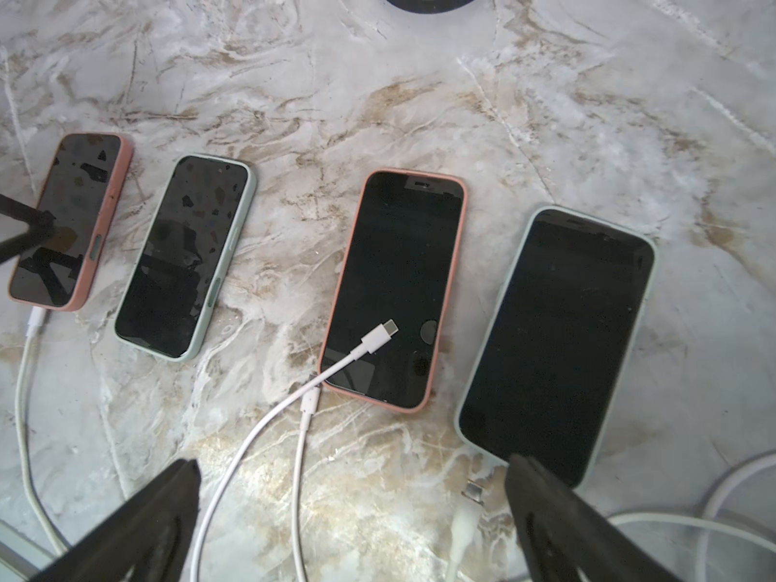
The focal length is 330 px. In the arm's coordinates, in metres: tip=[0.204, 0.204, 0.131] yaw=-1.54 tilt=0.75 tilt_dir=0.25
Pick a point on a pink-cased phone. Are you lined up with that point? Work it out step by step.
Pink-cased phone: pixel (410, 172)
Spot straight below the gripper: (396, 426)
Gap right in the image ≈ 0.016 m
Gap up in the image ≈ 0.158 m
Image right, in the arm's axes = (cos(yaw), sin(yaw)) = (cos(-1.54), sin(-1.54)) = (0.031, -1.000)
Image up, in the arm's axes = (-sin(yaw), cos(yaw)) = (1.000, 0.031)
Move = gap right * image right + gap up * image up = 0.016 * (0.031, -1.000) + 0.158 * (1.000, 0.031) = (0.158, -0.011) m
New position = tip + move = (0.204, 0.204) + (0.158, -0.011) = (0.362, 0.193) m
Distance to move = sqrt(0.158^2 + (-0.011)^2) = 0.158 m
Lined up (within 0.02 m)? 0.158 >= 0.02, so no
